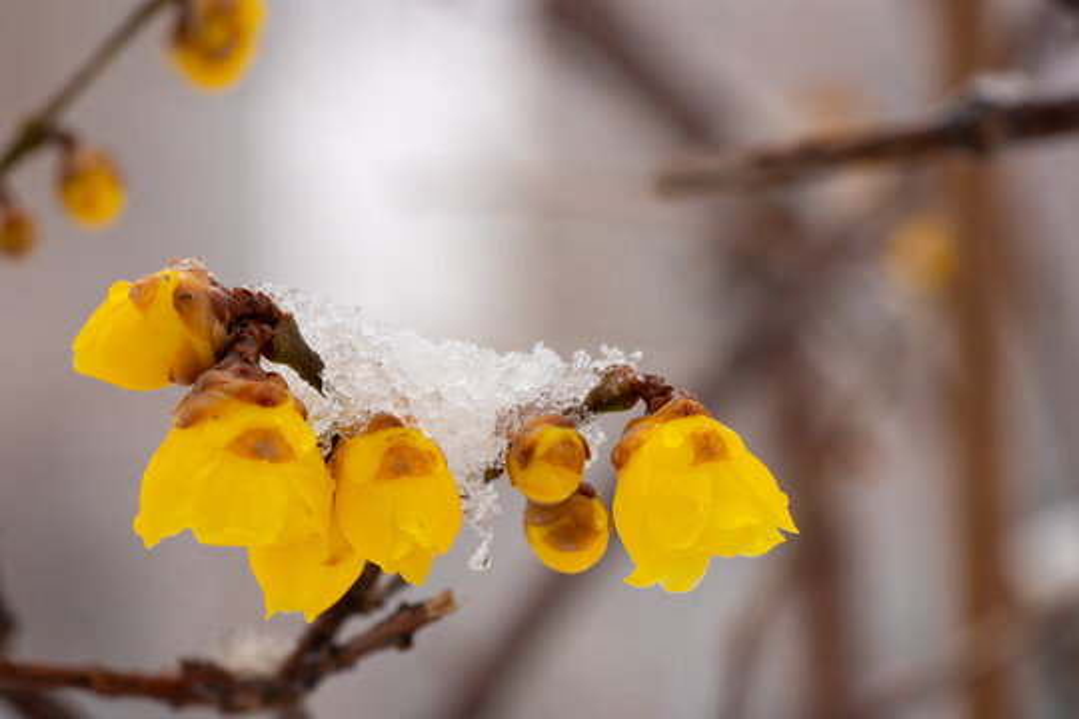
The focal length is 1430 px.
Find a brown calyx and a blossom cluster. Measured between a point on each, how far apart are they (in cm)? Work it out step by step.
Brown calyx: at (652, 422), depth ≈ 15.2 cm
Blossom cluster: at (396, 466), depth ≈ 14.3 cm
Gap across the image ≈ 2.7 cm
Depth gap = 15.2 - 14.3 = 0.9 cm
Total distance = √(gap across the image² + depth gap²) = √(2.7² + 0.9²) = 2.8 cm
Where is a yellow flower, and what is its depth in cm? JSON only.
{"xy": [236, 468], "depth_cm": 14.0}
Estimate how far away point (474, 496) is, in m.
0.163
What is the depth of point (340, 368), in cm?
15.9
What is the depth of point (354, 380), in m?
0.158
